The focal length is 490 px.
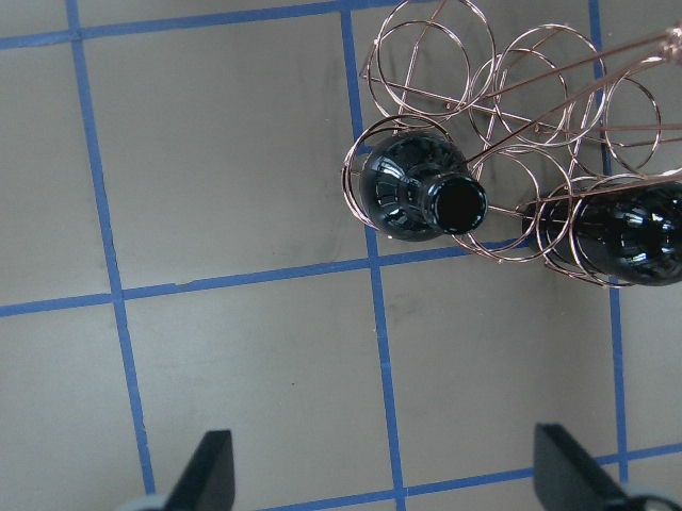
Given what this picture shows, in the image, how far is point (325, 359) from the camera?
0.482 meters

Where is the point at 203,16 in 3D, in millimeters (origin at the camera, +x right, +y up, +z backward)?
(-130, 213, -442)

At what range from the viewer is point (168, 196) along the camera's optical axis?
0.457 meters

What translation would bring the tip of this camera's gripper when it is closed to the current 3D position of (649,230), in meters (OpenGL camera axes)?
(0.180, 0.074, -0.151)

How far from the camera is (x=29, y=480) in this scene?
476 millimetres

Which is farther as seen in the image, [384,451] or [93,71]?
[384,451]

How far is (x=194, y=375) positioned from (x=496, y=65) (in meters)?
0.411

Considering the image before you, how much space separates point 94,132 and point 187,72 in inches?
3.95

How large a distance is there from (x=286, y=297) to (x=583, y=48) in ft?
1.215

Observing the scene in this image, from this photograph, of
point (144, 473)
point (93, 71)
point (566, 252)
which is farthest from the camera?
point (144, 473)

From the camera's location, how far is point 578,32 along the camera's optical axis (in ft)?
1.420

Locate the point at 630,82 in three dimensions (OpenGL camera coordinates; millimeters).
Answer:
(274, 165, -475)

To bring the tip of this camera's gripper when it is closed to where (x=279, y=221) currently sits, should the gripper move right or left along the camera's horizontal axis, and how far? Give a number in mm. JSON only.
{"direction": "left", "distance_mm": 75}

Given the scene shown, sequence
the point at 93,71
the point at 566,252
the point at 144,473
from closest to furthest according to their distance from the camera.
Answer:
the point at 566,252, the point at 93,71, the point at 144,473

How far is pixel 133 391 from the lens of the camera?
474mm

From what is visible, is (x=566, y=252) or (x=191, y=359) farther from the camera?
(x=191, y=359)

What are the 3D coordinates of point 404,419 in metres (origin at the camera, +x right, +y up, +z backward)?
(0.057, -0.168, -0.494)

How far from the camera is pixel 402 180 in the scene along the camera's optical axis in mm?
292

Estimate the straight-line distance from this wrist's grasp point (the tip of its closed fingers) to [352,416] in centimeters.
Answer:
34.7

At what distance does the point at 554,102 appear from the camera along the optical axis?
471mm

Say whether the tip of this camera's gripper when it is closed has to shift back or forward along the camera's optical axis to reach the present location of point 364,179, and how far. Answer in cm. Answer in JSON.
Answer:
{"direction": "forward", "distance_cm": 15.5}

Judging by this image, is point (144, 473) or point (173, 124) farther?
point (144, 473)

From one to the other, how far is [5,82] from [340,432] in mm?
450

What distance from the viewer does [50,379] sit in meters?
0.467

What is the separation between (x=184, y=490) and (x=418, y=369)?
398 millimetres

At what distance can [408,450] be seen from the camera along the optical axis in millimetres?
497

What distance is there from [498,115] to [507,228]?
10.8 centimetres
